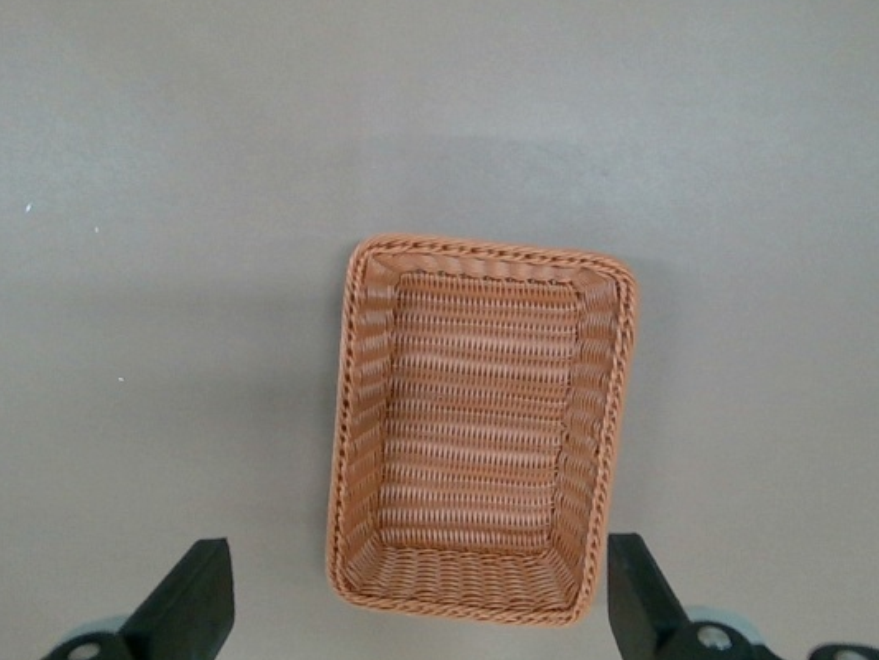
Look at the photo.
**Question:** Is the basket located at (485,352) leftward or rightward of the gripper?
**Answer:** My answer: right.

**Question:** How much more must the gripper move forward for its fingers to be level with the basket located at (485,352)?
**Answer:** About 434 mm.

